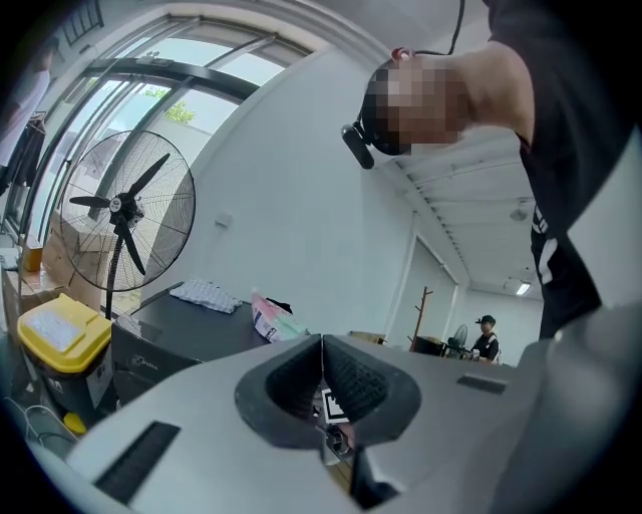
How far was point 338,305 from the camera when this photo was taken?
1475mm

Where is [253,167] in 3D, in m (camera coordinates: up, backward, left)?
(0.719, -1.038, 0.534)

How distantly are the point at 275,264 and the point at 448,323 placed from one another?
5.37m

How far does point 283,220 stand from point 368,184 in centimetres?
109.0

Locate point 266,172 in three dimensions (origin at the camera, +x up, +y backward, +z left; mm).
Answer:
(691, -1088, 438)

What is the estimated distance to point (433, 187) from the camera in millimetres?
1734

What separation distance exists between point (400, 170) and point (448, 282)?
3.35 m

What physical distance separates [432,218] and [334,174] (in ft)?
6.54

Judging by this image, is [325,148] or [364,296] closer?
[325,148]

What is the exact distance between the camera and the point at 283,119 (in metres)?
1.10

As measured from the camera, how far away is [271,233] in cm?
114.1

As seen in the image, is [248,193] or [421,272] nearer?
[248,193]

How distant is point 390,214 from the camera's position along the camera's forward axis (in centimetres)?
179.5

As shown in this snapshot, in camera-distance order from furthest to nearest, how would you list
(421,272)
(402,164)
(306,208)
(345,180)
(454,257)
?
(454,257)
(421,272)
(402,164)
(345,180)
(306,208)

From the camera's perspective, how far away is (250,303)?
2.745 feet

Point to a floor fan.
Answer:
[124,211]

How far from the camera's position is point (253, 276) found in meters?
1.09

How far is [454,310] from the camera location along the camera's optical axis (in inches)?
146.92
